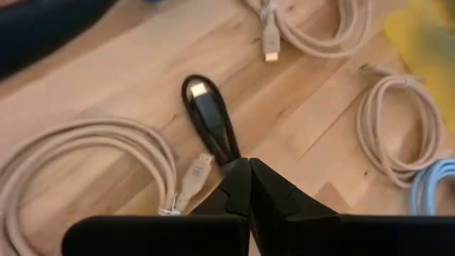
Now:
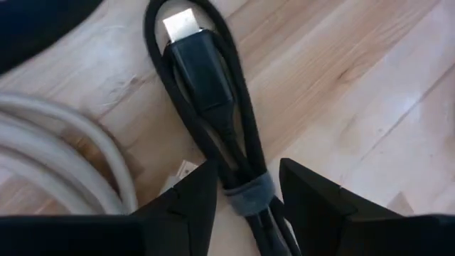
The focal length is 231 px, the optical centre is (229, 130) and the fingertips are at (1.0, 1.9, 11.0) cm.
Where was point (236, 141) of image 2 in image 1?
[225, 143]
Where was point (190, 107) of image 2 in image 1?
[203, 127]
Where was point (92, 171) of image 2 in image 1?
[160, 152]
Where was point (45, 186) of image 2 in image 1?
[140, 158]
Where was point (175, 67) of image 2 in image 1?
[195, 109]
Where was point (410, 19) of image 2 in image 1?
[315, 85]
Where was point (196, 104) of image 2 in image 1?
[205, 125]
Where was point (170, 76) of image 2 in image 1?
[193, 112]
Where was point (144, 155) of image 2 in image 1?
[180, 150]
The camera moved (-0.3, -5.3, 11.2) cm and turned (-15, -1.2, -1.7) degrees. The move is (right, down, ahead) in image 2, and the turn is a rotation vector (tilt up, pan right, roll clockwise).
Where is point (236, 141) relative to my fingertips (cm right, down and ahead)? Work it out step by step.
In image 1: (225, 143)
Lens distortion: small
With the camera's turn undone = (225, 143) rotated by (15, 1.2, 1.7) degrees = (230, 82)
Shift in y = 82 − 141 = -59 px
Pixels from centre = 82 − 130 = -48 px
Depth = (focal length × move down − pixels from centre × move ahead) ÷ shift = (231 × (-5.3) − (-48) × 11.2) ÷ (-59) = (-1224.3 − (-537.6)) ÷ (-59) = -686.7 ÷ (-59) = 11.6 cm
Right of the camera = (x − centre x) × depth ÷ focal length = (236 − 229) × 11.6 ÷ 231 = 0.4 cm
Down from the camera = (y − centre y) × depth ÷ focal length = (141 − 130) × 11.6 ÷ 231 = 0.6 cm
From the fingertips = (right, down, depth) − fingertips = (0.4, 0.6, 11.6) − (1.0, 1.9, 11.0) = (-0.6, -1.3, 0.6) cm
Would the fingertips close on that exact spot? maybe
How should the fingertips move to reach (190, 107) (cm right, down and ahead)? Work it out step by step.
In image 1: (203, 127)
Lens distortion: small
With the camera's turn undone = (203, 127) rotated by (15, 1.2, 1.7) degrees = (208, 64)
Shift in y = 64 − 107 = -43 px
Pixels from centre = 64 − 130 = -66 px
Depth = (focal length × move down − pixels from centre × move ahead) ÷ shift = (231 × (-5.3) − (-66) × 11.2) ÷ (-43) = (-1224.3 − (-739.2)) ÷ (-43) = -485.1 ÷ (-43) = 11.3 cm
Right of the camera = (x − centre x) × depth ÷ focal length = (190 − 229) × 11.3 ÷ 231 = -1.9 cm
Down from the camera = (y − centre y) × depth ÷ focal length = (107 − 130) × 11.3 ÷ 231 = -1.1 cm
From the fingertips = (right, down, depth) − fingertips = (-1.9, -1.1, 11.3) − (1.0, 1.9, 11.0) = (-2.9, -3.0, 0.3) cm
Would the fingertips close on that exact spot? no
